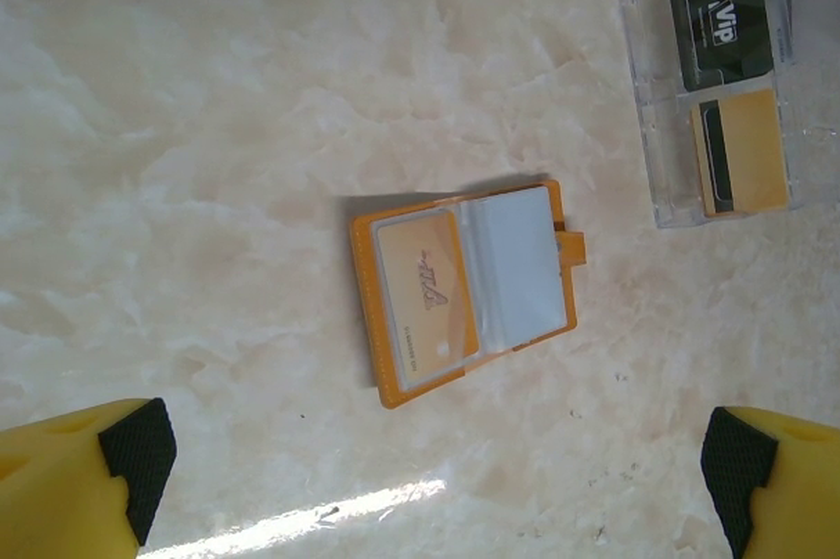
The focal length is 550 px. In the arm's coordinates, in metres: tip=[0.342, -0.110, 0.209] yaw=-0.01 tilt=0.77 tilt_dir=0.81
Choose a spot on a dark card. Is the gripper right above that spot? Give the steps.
Dark card: pixel (717, 2)
Spot straight below the gripper: (209, 327)
Gap right in the image ≈ 0.323 m
Gap up in the image ≈ 0.224 m
Image right, in the arm's axes = (cos(yaw), sin(yaw)) = (cos(-0.01), sin(-0.01)) = (1.000, -0.010)
Image up, in the arm's axes = (-sin(yaw), cos(yaw)) = (0.010, 1.000)
Move = gap right * image right + gap up * image up = 0.323 * (1.000, -0.010) + 0.224 * (0.010, 1.000) = (0.325, 0.221) m
Goal = tip + move = (0.342, -0.110) + (0.325, 0.221) = (0.667, 0.111) m
Length of the move = sqrt(0.325^2 + 0.221^2) = 0.393 m
Lined up (within 0.02 m)? 0.393 >= 0.02, so no
